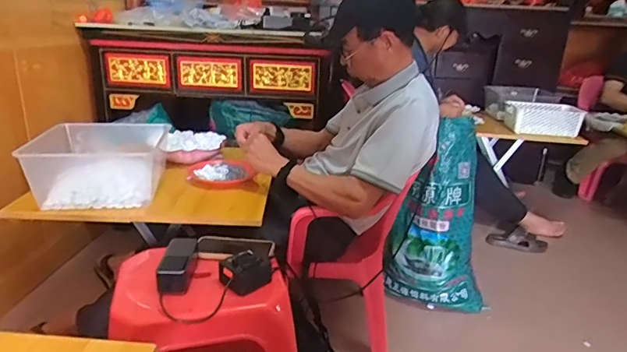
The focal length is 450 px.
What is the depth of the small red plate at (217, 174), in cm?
133.9
